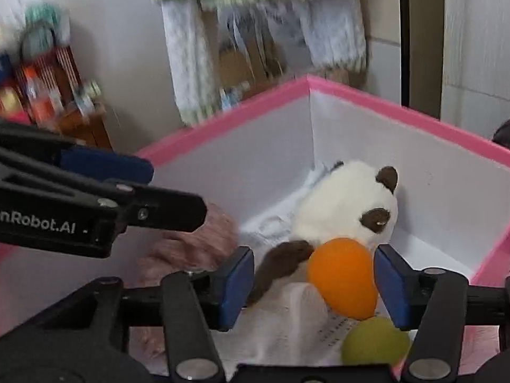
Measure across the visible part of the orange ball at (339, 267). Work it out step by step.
Real size ≈ 4.7 cm
Edge pixels: (335, 238), (347, 316)
Size in the image = sqrt((347 - 335)^2 + (316 - 238)^2) = 79 px
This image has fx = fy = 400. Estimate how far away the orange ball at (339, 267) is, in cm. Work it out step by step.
Depth = focal length * real size / size in the image = 400 * 4.7 / 79 = 23.8 cm
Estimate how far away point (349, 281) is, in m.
0.220
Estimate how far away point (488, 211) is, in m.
0.241
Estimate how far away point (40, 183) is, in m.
0.107
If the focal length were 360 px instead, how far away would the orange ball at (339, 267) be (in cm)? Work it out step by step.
Depth = focal length * real size / size in the image = 360 * 4.7 / 79 = 21.4 cm
